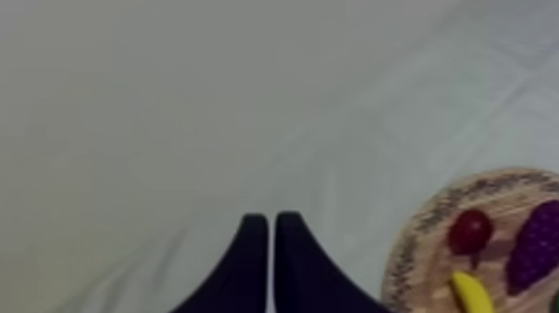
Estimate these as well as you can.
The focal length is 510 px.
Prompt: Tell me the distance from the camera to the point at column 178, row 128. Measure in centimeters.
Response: 66.1

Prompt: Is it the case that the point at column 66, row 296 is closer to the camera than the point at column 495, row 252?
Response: No

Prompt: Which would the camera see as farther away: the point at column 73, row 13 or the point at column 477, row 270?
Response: point at column 477, row 270

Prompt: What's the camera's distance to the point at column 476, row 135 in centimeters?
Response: 70.6

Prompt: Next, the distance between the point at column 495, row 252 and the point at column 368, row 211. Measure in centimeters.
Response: 18.2

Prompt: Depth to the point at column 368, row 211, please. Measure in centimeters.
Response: 68.4

